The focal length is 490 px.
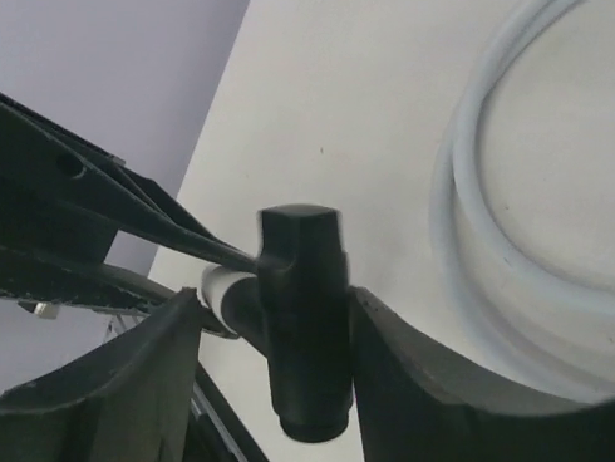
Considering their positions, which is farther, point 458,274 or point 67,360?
point 67,360

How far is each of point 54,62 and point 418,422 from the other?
71.6cm

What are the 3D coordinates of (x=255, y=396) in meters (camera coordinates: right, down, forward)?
(-0.051, 0.160, 0.468)

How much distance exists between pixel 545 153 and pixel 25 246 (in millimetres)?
289

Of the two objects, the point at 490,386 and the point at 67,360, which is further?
the point at 67,360

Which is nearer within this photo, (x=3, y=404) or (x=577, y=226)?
(x=3, y=404)

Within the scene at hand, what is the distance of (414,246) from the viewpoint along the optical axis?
36.6 cm

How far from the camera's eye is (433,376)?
0.264 feet

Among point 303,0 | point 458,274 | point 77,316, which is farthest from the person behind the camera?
point 77,316

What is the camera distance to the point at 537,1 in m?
0.320

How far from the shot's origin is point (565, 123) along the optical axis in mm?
304

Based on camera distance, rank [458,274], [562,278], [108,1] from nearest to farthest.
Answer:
1. [562,278]
2. [458,274]
3. [108,1]

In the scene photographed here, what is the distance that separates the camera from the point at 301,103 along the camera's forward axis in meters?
0.532

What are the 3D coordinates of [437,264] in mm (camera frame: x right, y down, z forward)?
(90, 23, 345)

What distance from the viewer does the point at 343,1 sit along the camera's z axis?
51.7 cm

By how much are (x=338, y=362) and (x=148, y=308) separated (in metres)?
0.086

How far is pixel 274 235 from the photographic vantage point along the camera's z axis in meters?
0.134

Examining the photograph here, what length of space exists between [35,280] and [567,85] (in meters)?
0.310

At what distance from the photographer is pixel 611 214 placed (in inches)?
10.73

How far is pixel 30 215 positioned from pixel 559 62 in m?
0.313

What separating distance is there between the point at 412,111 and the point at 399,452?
35.4 centimetres

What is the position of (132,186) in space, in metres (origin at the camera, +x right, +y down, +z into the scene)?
(-0.074, -0.019, 0.204)

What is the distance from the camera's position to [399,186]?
39.2cm
